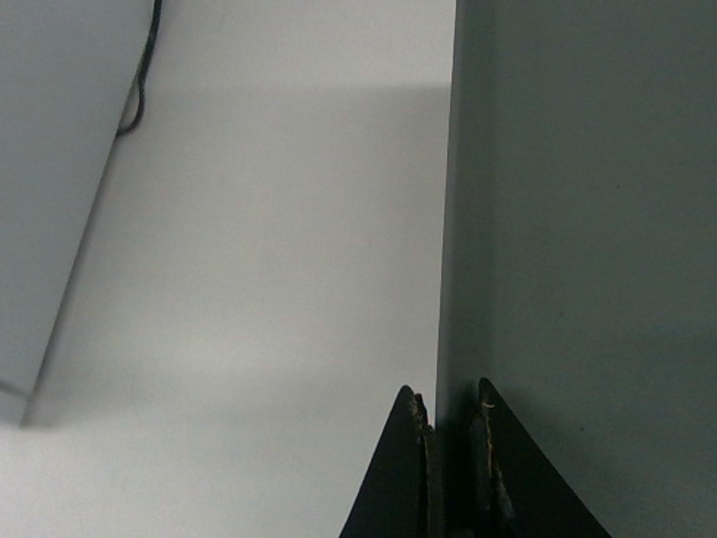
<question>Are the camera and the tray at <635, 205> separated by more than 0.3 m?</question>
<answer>no</answer>
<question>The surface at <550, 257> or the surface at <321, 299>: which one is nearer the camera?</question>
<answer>Should be the surface at <550, 257>.</answer>
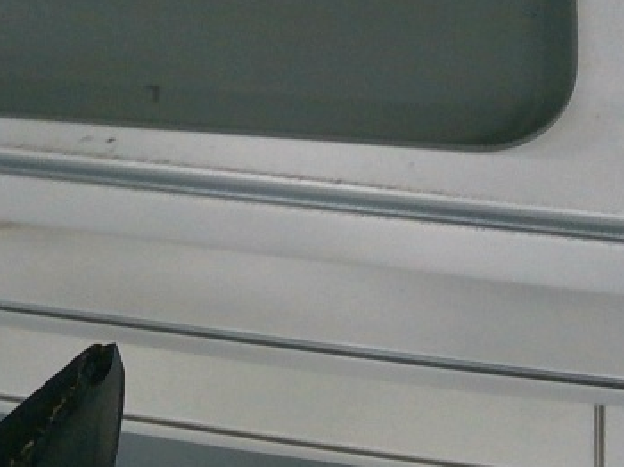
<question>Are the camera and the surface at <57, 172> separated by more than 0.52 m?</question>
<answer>no</answer>
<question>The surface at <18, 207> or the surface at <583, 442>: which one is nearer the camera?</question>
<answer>Should be the surface at <18, 207>.</answer>
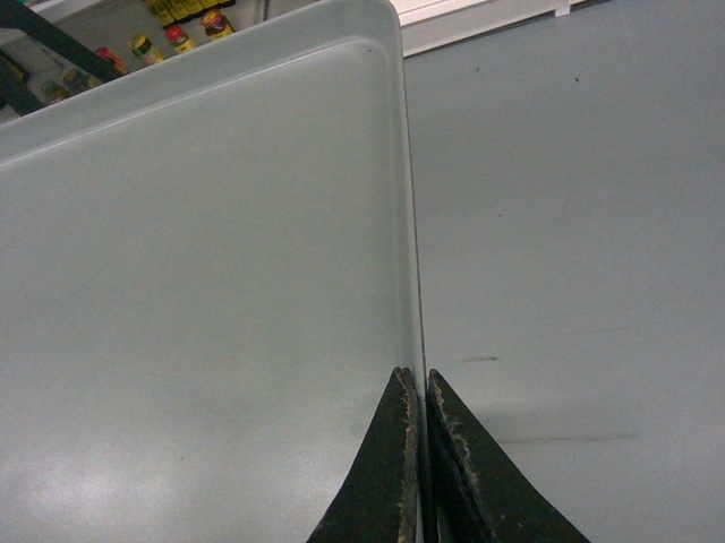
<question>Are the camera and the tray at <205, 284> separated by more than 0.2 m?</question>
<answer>no</answer>
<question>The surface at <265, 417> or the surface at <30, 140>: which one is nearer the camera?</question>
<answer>Should be the surface at <265, 417>.</answer>
